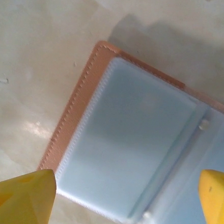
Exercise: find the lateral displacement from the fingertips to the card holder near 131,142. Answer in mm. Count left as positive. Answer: -3
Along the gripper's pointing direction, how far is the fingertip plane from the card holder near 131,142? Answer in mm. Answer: 31
